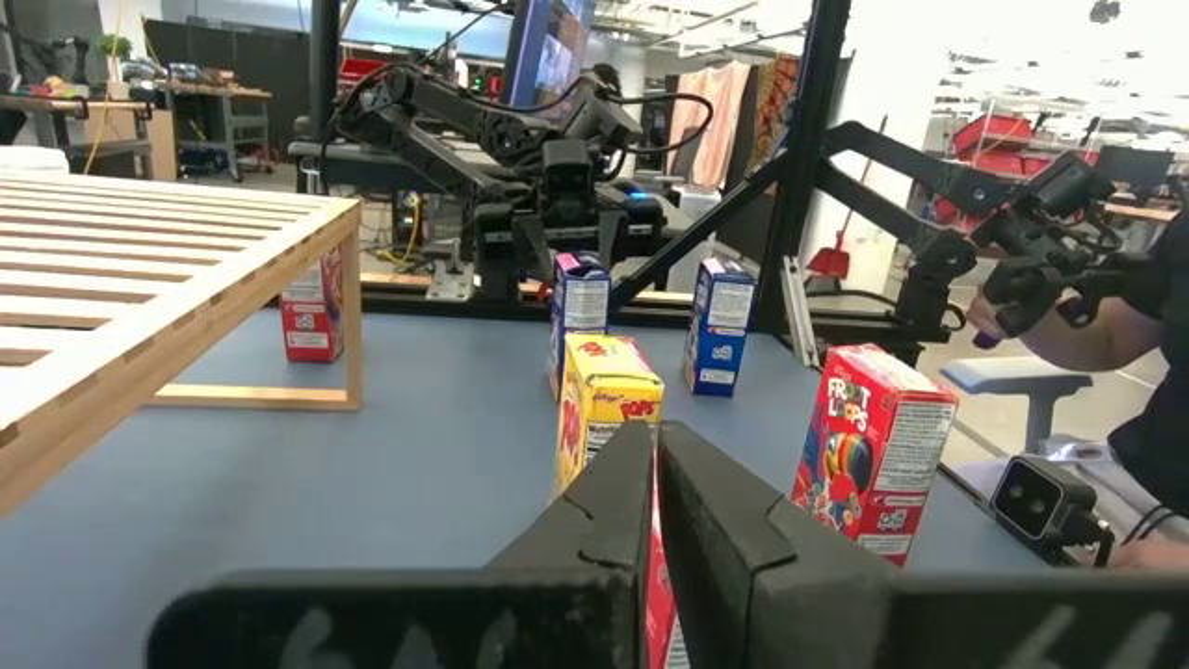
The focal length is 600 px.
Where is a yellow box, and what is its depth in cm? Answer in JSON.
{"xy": [614, 389], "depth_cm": 30.4}
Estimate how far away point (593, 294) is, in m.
0.50
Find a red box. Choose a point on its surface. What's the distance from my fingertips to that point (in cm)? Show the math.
Where the fingertips would meet: at (655, 446), depth: about 11.0 cm
Red box: at (885, 409), depth: about 34.2 cm
Forward = object depth - fingertip depth = 34.2 - 11.0 = 23.2 cm
Right of the fingertips: about 15.3 cm
Down from the fingertips: about 2.0 cm
Total distance = sqrt(forward^2 + right^2 + down^2) = sqrt(23.2^2 + 15.3^2 + 2.0^2) = 27.9 cm
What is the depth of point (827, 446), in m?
0.39
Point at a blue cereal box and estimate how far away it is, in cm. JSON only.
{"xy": [580, 298], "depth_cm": 50.1}
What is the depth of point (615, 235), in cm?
59.8
